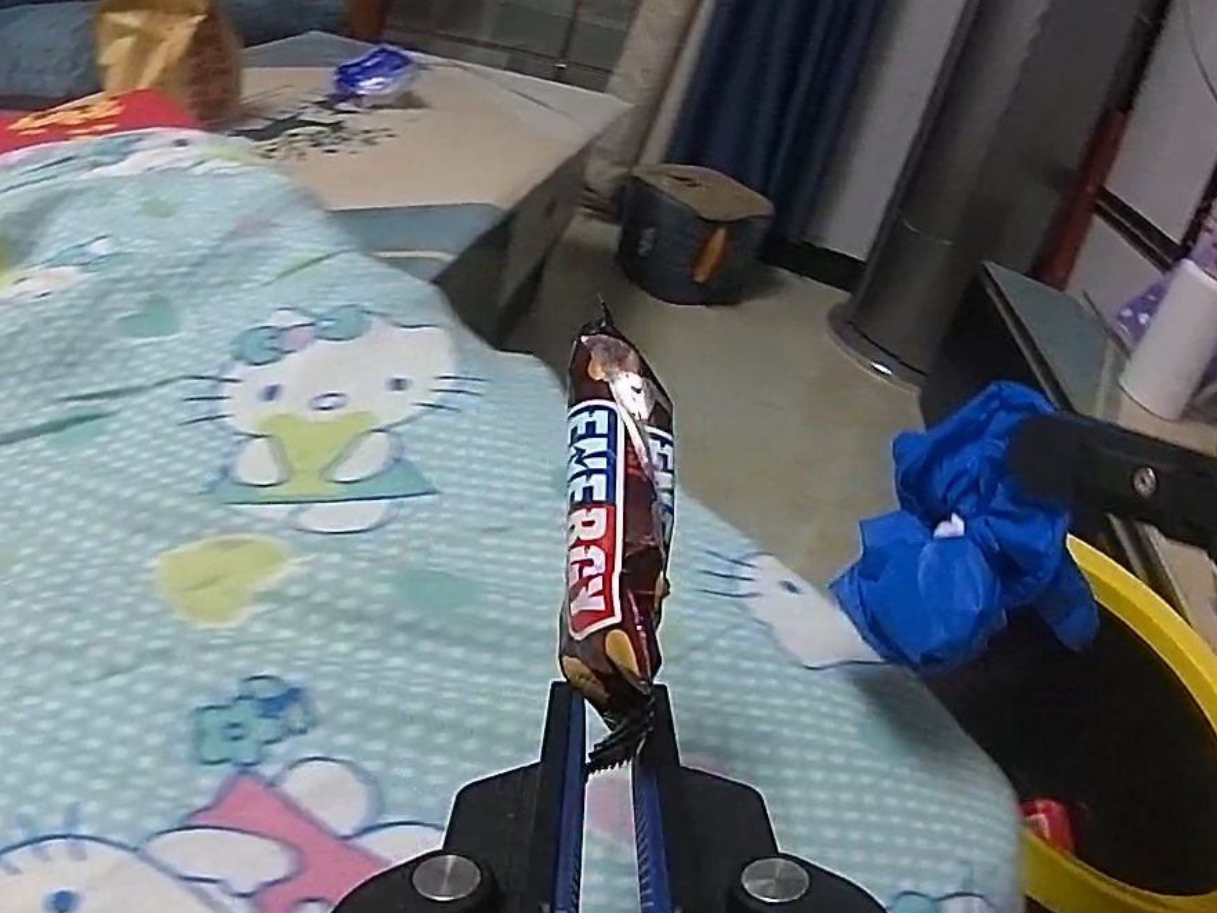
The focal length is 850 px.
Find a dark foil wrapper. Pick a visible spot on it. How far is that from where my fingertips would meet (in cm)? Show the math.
Where the fingertips would meet: at (606, 724), depth: about 13.1 cm
Dark foil wrapper: at (618, 409), depth: about 12.7 cm
Forward = object depth - fingertip depth = 12.7 - 13.1 = -0.4 cm
Right of the fingertips: about 0.2 cm
Down from the fingertips: about -4.9 cm
Straight-line distance = sqrt(forward^2 + right^2 + down^2) = sqrt((-0.4)^2 + 0.2^2 + (-4.9)^2) = 4.9 cm
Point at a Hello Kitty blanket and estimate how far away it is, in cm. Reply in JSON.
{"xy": [58, 558], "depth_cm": 19.4}
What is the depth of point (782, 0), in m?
1.666
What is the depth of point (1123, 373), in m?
0.963
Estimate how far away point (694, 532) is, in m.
0.279
